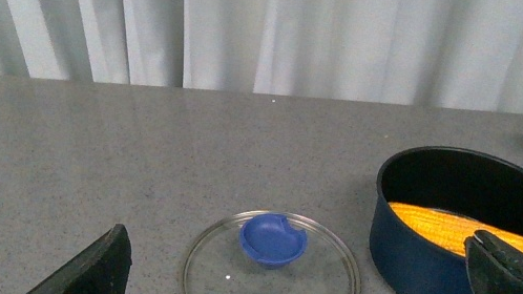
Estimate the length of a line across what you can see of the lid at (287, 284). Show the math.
True size ≈ 16.8 cm
Edges: (181, 276), (359, 291)
Apparent size = √((359 - 181)² + (291 - 276)²) = 179 px
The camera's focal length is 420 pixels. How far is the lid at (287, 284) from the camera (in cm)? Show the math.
Depth = focal length × true size / apparent size = 420 × 16.8 / 179 = 39.4 cm
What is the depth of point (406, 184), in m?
0.456
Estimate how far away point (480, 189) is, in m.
0.448
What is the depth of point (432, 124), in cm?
67.1
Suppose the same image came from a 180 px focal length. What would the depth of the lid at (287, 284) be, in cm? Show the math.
Depth = focal length × true size / apparent size = 180 × 16.8 / 179 = 16.9 cm
